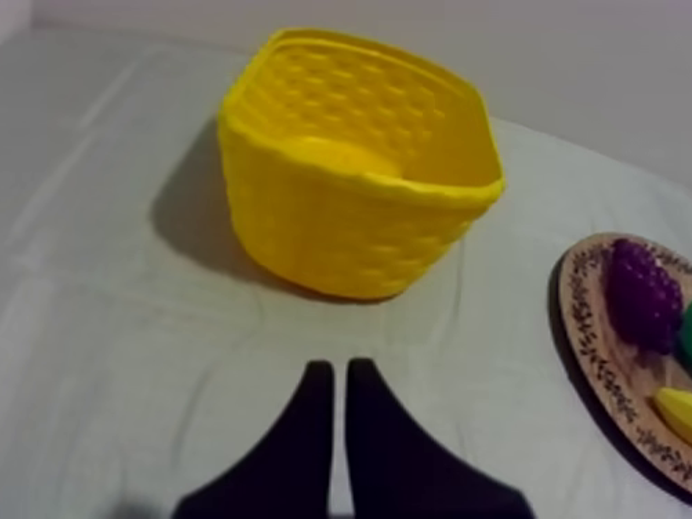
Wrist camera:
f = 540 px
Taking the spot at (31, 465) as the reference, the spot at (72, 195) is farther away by 15.6 cm.
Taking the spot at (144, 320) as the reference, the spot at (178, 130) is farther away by 16.2 cm.
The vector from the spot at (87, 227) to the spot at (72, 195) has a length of 4.3 cm.
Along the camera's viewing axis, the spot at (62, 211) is 37.5 cm out.
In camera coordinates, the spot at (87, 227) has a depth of 37.0 cm.
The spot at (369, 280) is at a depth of 36.4 cm.
